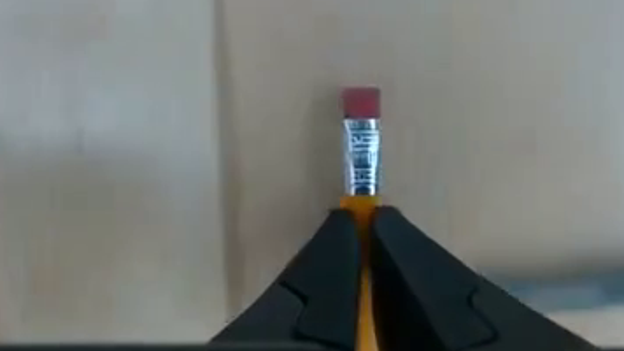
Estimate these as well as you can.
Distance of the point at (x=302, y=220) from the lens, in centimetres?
Approx. 11.4 cm
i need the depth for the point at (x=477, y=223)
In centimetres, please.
Approx. 11.9 cm
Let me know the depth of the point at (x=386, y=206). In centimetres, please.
Approx. 10.9 cm
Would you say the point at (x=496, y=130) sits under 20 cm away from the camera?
Yes
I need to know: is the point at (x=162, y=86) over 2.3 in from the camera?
Yes
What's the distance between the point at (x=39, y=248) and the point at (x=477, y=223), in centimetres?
Approx. 8.7 cm
